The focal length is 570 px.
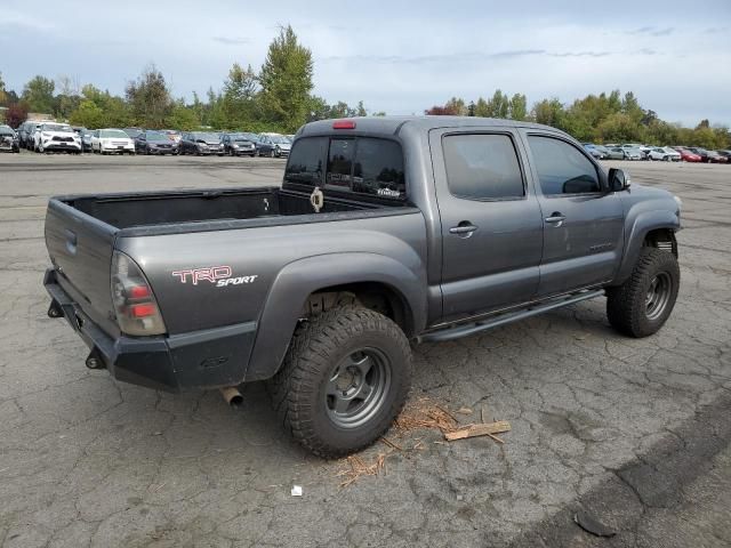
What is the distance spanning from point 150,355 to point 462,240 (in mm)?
1841

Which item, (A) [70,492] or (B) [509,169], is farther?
(B) [509,169]

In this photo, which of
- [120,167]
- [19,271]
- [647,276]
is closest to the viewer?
[647,276]

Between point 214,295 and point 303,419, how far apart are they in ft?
2.59

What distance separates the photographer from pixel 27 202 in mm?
11609

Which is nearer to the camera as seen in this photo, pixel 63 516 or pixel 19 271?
pixel 63 516

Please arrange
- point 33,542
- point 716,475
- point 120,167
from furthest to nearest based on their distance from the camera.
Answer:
point 120,167 → point 716,475 → point 33,542

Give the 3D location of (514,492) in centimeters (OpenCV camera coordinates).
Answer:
(74, 108, 279)

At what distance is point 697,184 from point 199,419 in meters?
26.0

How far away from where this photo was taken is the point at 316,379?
2.77 meters

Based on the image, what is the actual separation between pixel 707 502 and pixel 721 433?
2.58ft

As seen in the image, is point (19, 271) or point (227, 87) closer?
point (19, 271)

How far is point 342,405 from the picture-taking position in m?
3.05

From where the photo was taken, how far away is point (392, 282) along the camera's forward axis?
300 cm

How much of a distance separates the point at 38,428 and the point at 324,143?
8.29 feet

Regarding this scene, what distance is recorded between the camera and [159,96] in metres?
54.7

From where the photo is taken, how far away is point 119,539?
7.93 ft

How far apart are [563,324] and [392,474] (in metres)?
2.93

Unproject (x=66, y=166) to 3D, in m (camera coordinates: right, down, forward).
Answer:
(-11.07, -4.00, 20.95)

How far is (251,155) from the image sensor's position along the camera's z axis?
35406 millimetres

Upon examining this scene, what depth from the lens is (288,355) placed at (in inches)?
111

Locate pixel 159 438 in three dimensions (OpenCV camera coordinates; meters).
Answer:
(-1.17, 0.94, 3.20)

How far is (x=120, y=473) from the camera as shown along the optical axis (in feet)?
9.45
